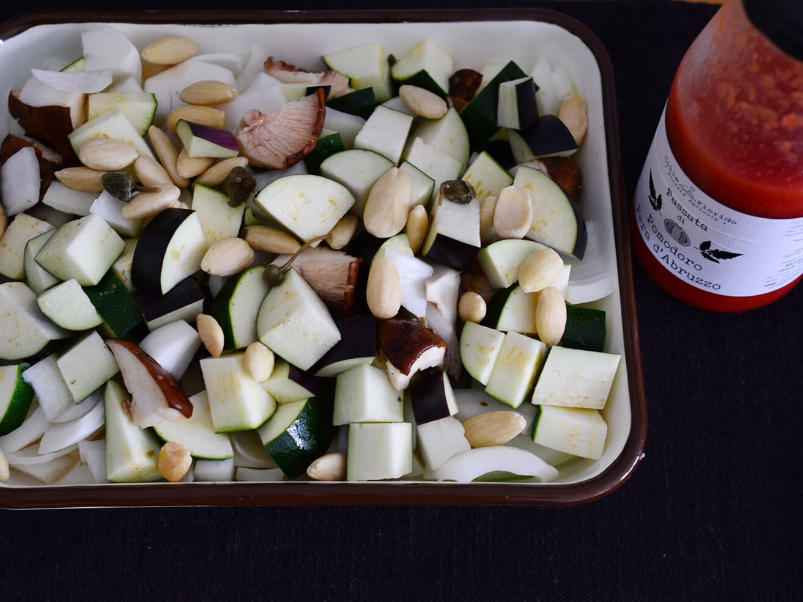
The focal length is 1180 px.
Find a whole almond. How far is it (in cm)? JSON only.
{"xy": [388, 205], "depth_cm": 42.9}
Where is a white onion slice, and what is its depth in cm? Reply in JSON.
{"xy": [494, 464], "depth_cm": 41.6}
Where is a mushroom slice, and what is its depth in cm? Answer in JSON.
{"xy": [282, 133], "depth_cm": 44.6}
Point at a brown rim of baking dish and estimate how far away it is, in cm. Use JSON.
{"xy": [285, 486], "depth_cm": 40.1}
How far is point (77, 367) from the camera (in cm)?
42.5
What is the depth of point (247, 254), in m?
0.43
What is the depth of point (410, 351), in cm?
40.9
